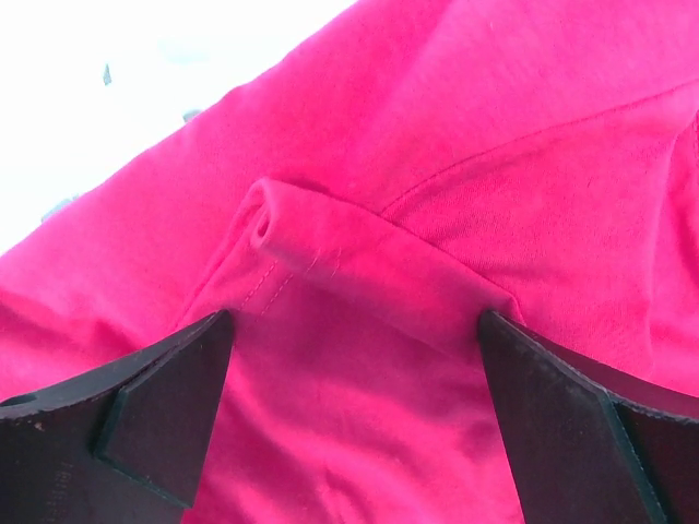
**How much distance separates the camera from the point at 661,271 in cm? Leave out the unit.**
14.2

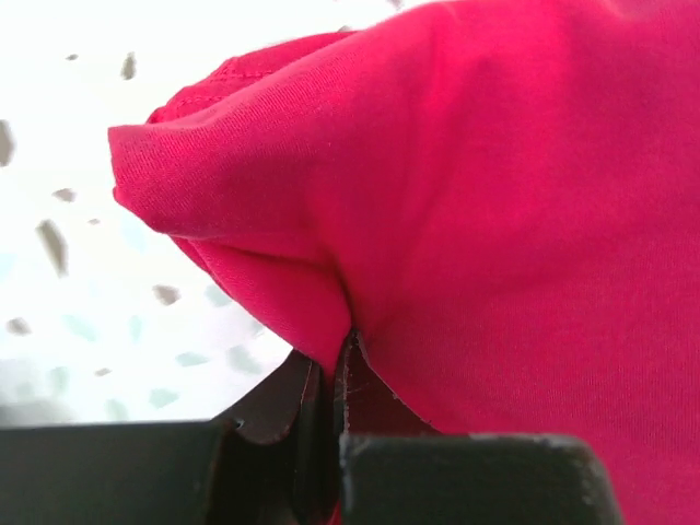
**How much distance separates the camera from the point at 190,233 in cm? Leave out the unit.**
10.3

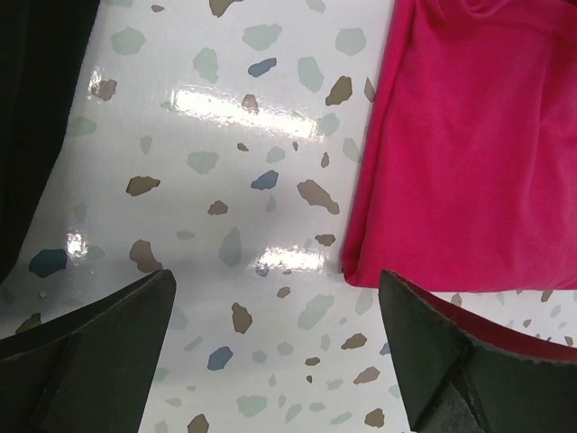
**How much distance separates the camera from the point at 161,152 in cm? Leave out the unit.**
16.7

